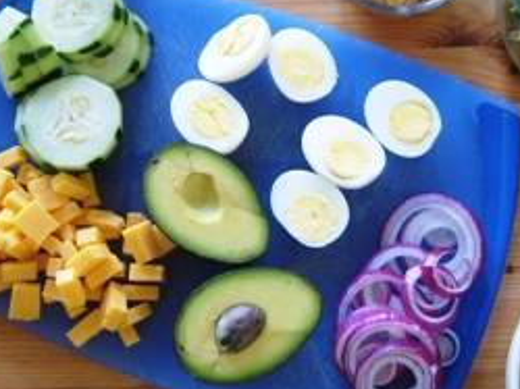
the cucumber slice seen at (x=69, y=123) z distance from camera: 816mm
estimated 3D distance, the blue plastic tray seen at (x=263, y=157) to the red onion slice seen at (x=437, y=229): 116mm
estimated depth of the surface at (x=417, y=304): 798mm
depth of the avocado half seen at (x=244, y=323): 775mm
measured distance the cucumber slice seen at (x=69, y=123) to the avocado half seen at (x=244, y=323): 161mm
